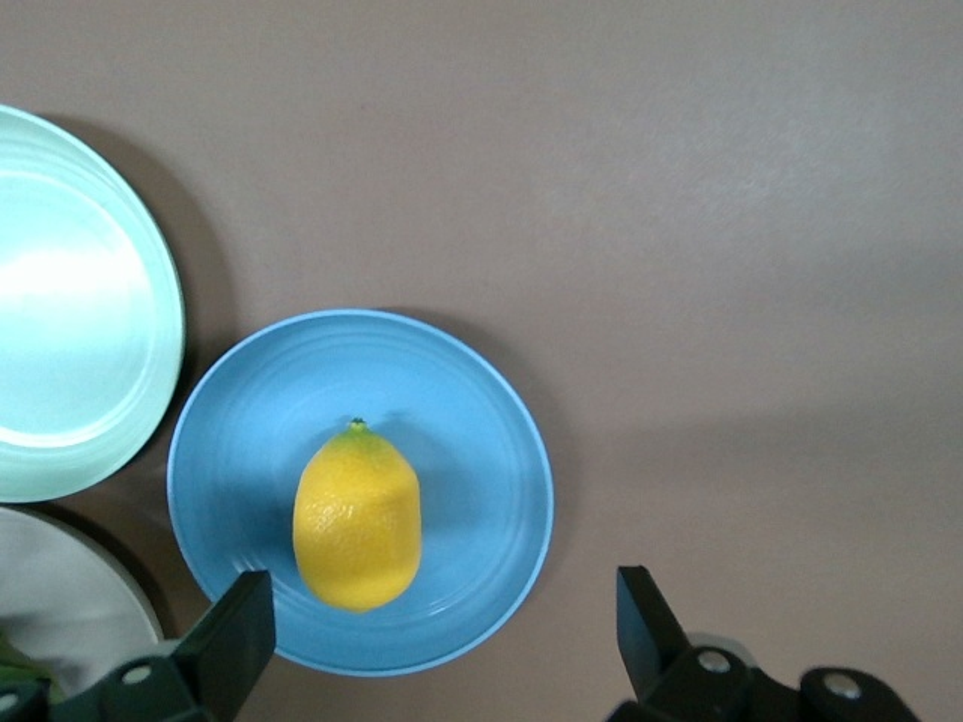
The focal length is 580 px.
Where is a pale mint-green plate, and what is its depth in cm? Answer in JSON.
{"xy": [60, 333], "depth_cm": 29.3}
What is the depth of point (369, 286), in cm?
29.8
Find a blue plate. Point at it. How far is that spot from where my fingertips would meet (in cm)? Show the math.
Where the fingertips would meet: at (446, 575), depth ≈ 16.4 cm
Blue plate: at (468, 429), depth ≈ 29.6 cm
Forward = object depth - fingertip depth = 29.6 - 16.4 = 13.2 cm
Right of the fingertips ≈ 0.2 cm
Down from the fingertips ≈ -2.6 cm
Straight-line distance = sqrt(forward^2 + right^2 + down^2) = sqrt(13.2^2 + 0.2^2 + (-2.6)^2) = 13.5 cm
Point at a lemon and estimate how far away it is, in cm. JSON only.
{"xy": [357, 519], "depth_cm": 25.0}
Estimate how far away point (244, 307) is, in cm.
30.1
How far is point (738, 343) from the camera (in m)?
0.30
